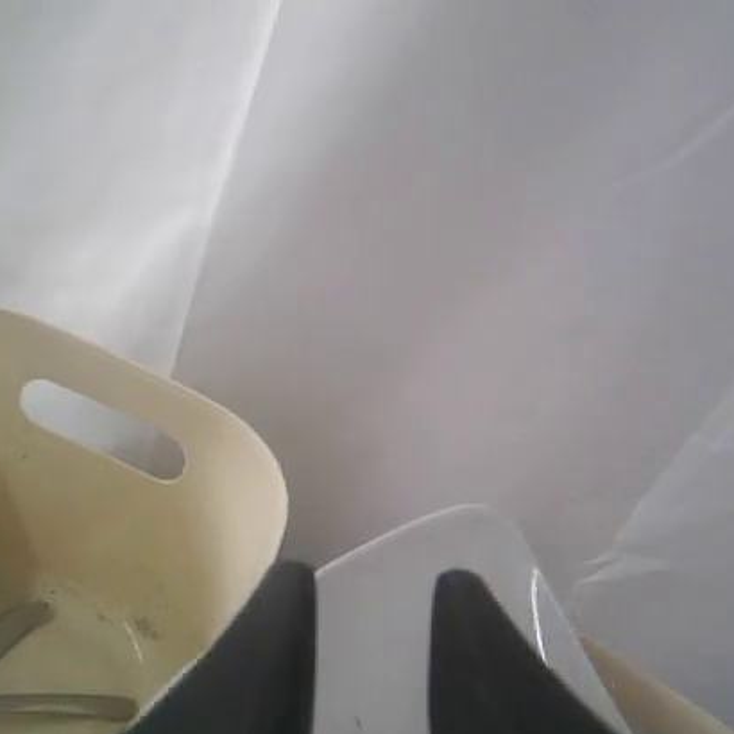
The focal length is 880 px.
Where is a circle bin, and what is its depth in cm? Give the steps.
Pixel: (145, 563)
Opposite edges: (34, 689), (54, 330)
Size in the image = sqrt((54 - 34)^2 + (689 - 330)^2) = 360 px
Actual size ≈ 15.5 cm
Distance from the camera = focal length * actual size / size in the image = 880 * 15.5 / 360 = 37.9 cm
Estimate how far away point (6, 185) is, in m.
0.444
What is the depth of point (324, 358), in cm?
43.5
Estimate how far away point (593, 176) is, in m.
0.347
